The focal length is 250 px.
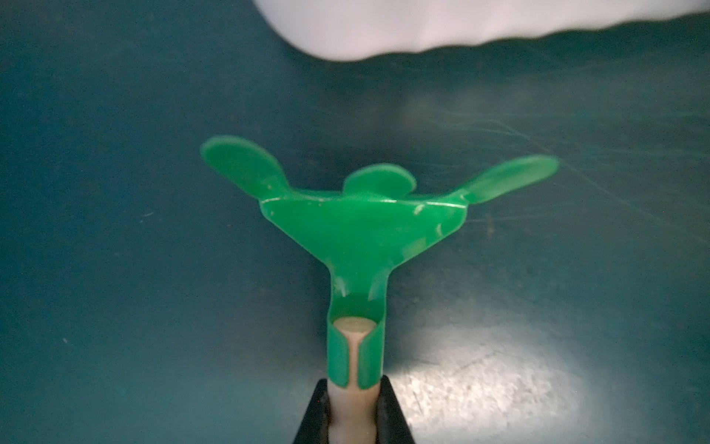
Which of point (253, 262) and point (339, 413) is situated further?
point (253, 262)

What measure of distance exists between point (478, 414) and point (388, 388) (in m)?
0.067

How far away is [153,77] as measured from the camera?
12.3 cm

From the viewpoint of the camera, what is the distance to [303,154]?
11.6cm

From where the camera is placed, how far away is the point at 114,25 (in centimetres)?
12.3

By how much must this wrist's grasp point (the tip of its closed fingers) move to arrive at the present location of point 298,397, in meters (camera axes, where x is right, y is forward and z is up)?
(-0.027, 0.030, -0.027)

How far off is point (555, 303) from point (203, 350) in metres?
0.170

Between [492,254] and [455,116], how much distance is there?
2.31 inches

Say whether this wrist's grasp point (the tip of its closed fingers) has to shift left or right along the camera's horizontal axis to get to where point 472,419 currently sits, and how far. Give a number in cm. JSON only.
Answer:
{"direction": "right", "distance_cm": 5.7}

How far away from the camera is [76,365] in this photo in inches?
5.38

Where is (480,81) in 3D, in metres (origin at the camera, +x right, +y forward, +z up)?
(0.054, 0.104, 0.059)

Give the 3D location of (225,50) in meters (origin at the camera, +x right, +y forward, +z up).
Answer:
(-0.060, 0.118, 0.080)

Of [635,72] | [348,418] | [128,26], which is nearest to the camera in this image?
[348,418]

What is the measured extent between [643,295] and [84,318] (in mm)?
271

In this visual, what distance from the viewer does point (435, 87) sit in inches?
4.19

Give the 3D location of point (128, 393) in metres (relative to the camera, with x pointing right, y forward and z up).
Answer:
(-0.122, 0.135, -0.082)

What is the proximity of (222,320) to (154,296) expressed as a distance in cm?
3.9

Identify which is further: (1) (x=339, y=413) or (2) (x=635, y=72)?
(2) (x=635, y=72)

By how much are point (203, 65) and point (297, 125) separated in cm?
5.5

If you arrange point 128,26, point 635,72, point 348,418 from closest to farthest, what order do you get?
point 348,418 < point 635,72 < point 128,26

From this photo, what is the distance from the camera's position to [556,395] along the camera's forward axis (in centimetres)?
11.2

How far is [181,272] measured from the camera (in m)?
0.127

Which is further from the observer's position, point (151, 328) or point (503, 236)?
point (151, 328)

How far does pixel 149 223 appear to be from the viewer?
0.417 feet

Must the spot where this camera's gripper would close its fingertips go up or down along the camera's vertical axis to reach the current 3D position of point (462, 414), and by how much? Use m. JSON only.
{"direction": "down", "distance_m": 0.031}

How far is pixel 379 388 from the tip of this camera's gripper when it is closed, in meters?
0.018

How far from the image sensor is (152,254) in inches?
5.04
